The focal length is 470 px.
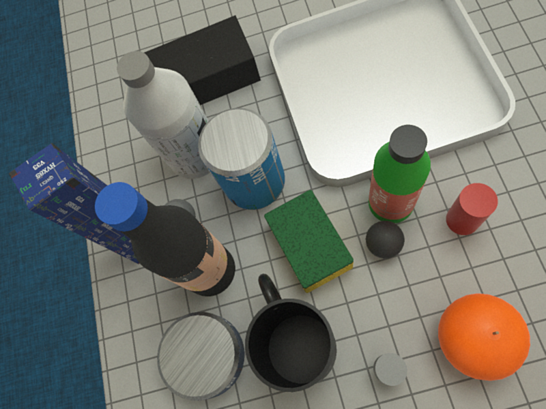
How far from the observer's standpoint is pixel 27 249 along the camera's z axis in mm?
1506

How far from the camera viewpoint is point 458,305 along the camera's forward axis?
1.408 ft

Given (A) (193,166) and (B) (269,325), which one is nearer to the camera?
(B) (269,325)

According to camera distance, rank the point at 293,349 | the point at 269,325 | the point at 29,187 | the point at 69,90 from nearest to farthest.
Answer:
the point at 29,187 → the point at 269,325 → the point at 293,349 → the point at 69,90

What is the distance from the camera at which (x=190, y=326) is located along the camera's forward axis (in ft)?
1.562

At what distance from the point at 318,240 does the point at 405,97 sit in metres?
0.213

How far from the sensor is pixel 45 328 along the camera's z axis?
141.1 cm

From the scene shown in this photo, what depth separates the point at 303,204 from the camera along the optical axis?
499mm

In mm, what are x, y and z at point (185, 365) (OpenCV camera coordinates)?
(-86, 159, 465)

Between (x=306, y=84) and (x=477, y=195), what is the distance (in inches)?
9.88

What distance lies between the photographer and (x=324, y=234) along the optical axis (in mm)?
485

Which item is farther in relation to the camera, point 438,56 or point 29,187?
point 438,56

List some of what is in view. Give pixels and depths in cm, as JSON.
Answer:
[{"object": "can", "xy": [243, 157], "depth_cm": 44.6}, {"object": "cylinder", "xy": [471, 208], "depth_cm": 44.4}, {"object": "tray", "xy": [387, 82], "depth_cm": 57.1}, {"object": "bottle", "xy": [168, 240], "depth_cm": 36.4}]

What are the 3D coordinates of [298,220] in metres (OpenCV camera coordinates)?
(0.027, 0.017, 0.494)

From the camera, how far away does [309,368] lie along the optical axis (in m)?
0.476

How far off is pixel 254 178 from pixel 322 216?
8.5cm

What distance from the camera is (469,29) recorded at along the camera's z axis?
557 mm

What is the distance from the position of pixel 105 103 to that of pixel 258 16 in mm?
236
